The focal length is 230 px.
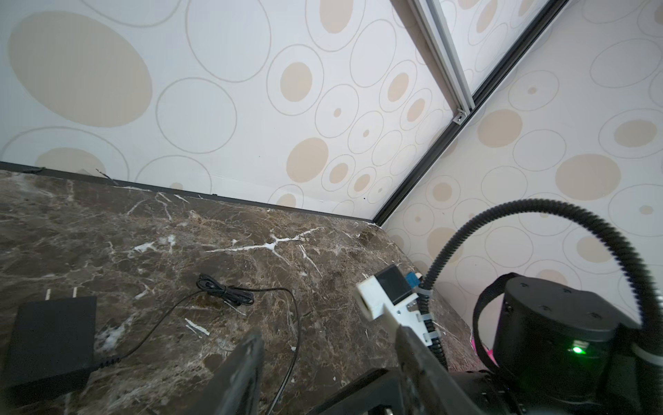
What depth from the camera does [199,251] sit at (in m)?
0.283

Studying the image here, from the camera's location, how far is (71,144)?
26.9 cm

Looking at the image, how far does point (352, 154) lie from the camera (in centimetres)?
57.6

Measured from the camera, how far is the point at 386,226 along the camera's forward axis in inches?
33.76

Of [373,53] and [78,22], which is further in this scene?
[373,53]

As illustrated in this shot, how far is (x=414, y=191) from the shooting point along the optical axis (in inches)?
31.83

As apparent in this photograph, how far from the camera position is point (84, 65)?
0.786ft

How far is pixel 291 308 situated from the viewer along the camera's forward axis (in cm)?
30.3

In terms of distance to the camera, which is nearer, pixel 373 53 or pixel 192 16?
pixel 192 16

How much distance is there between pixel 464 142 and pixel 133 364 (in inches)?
33.61

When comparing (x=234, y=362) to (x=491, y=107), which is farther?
(x=491, y=107)

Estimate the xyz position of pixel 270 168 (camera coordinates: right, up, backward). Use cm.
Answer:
(-11.4, 7.1, -46.0)

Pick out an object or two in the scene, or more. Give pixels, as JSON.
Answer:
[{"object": "thin cord", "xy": [298, 324]}]

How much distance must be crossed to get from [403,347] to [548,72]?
0.871 meters

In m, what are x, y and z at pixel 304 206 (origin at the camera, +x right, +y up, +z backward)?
(-0.061, 0.002, -0.586)

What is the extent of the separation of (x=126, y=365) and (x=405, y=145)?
69.0cm

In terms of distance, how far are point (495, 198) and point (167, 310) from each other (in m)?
0.777

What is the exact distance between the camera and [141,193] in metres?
0.295
